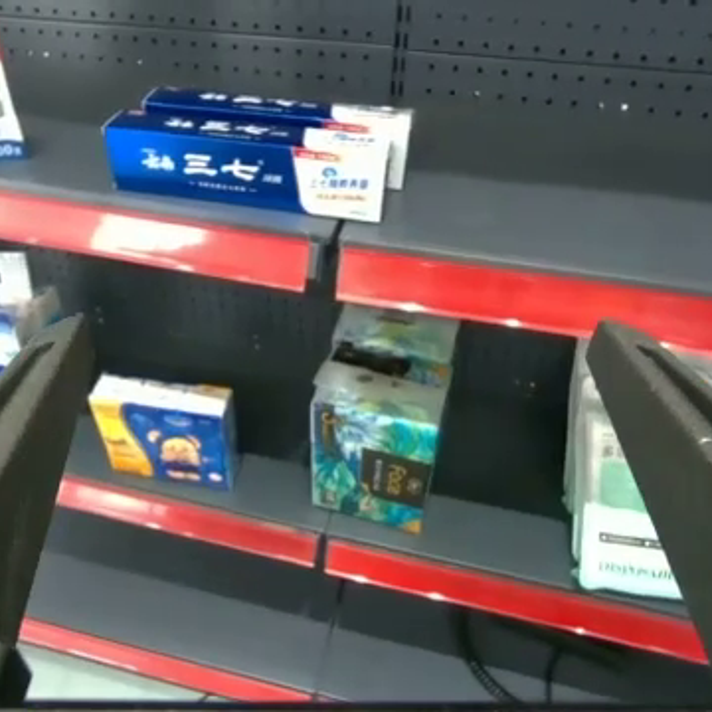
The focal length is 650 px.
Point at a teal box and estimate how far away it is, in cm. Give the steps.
Pixel: (372, 412)
Opposite edges: (311, 432), (433, 460)
Apparent size = √((433 − 311)² + (460 − 432)²) = 125 px
True size ≈ 12.9 cm
Distance from the camera = focal length × true size / apparent size = 650 × 12.9 / 125 = 67.1 cm
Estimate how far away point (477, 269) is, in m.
0.470
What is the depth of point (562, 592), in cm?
70.5
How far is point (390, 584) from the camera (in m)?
0.747
